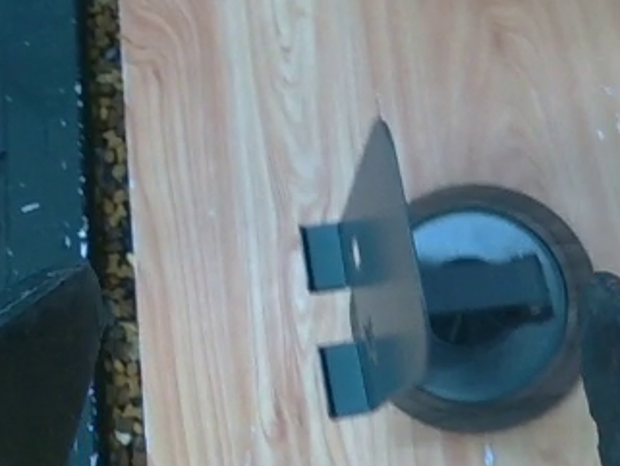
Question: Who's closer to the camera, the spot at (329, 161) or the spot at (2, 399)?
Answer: the spot at (2, 399)

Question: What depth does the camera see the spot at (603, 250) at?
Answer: 12.0 inches

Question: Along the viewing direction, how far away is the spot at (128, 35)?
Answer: 15.5 inches

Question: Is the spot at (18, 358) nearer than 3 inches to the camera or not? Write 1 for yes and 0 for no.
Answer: 0

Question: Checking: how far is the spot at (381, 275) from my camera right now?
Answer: 9.6 inches

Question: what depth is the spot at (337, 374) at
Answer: 11.1 inches

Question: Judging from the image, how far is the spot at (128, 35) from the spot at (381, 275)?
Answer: 8.4 inches

